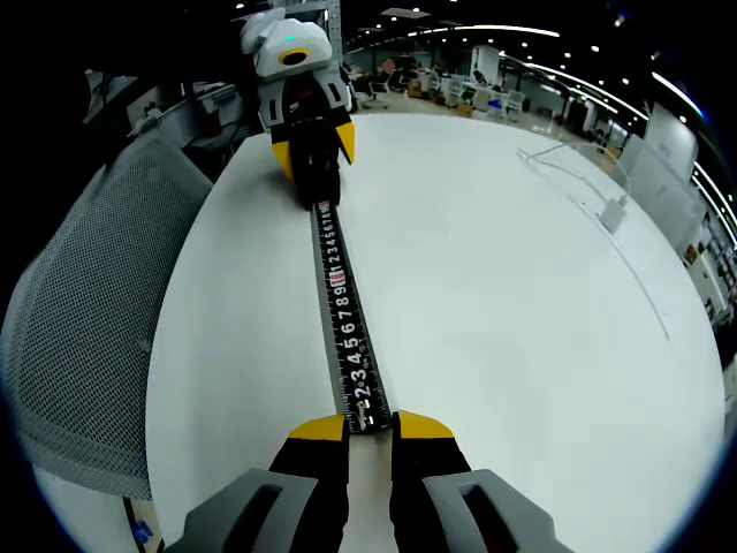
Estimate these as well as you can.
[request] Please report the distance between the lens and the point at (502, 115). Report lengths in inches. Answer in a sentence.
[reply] The point at (502, 115) sits 113.0 inches from the camera.
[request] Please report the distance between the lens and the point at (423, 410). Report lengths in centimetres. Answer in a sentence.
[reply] From where the picture was taken, the point at (423, 410) is about 12.7 centimetres away.
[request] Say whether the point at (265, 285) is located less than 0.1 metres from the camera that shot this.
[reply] nope
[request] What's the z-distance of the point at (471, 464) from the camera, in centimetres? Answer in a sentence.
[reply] Looking through the camera, the point at (471, 464) is about 10.5 centimetres away.
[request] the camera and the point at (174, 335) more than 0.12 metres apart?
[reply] yep
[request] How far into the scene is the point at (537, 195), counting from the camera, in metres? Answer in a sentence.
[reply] The camera is separated from the point at (537, 195) by 0.270 metres.
